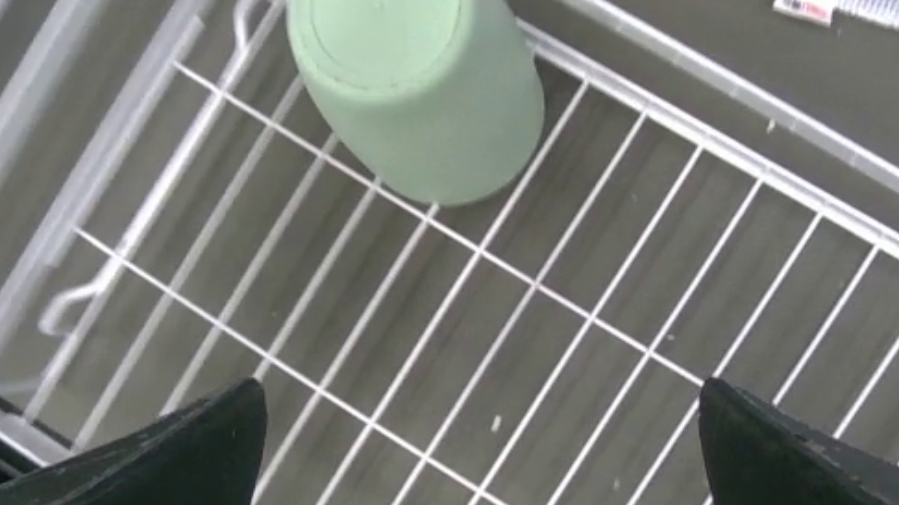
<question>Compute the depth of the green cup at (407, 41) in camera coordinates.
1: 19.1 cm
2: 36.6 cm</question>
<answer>1</answer>
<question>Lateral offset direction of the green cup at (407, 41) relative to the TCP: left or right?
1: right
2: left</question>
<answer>2</answer>
